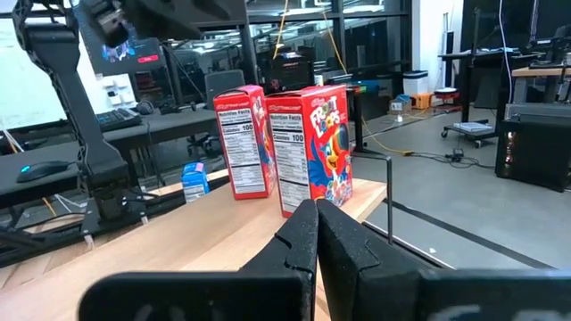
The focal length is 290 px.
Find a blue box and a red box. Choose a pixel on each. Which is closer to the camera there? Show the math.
Blue box: at (194, 181), depth ≈ 54.2 cm
Red box: at (308, 111), depth ≈ 27.5 cm
Comparison: 27.5 < 54.2
Answer: red box
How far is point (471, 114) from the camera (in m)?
3.901
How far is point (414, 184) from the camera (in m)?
2.543
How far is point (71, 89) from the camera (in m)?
0.552
